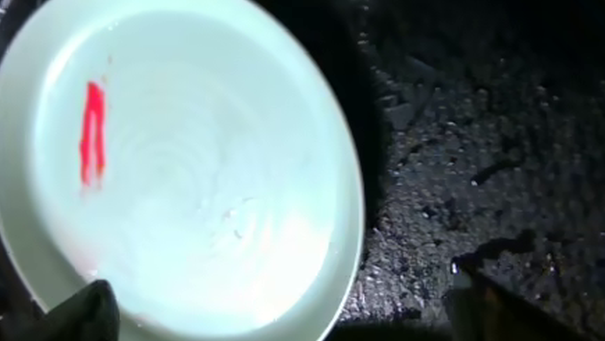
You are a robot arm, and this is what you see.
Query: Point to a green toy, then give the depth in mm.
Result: no green toy visible
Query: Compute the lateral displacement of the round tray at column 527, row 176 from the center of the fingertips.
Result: right: 90 millimeters
